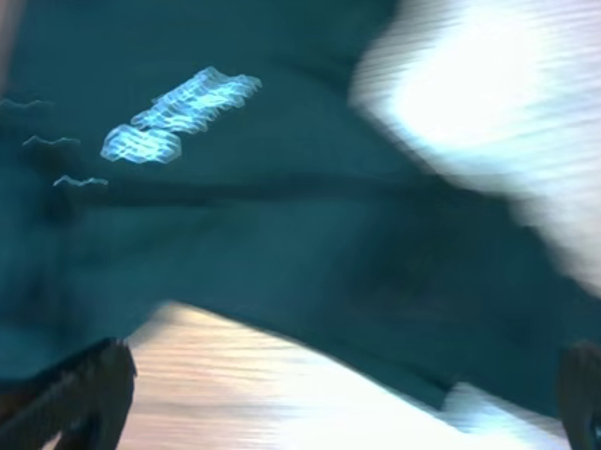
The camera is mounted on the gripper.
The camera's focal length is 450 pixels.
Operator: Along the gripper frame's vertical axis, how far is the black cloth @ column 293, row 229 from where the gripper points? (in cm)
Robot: 6.5 cm down.
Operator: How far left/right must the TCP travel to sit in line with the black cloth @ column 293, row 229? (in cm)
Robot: 3.2 cm left.
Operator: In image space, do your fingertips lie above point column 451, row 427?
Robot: Yes.
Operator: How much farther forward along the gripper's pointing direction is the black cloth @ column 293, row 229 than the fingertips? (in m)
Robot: About 0.178 m.
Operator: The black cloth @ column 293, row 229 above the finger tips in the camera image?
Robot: Yes.
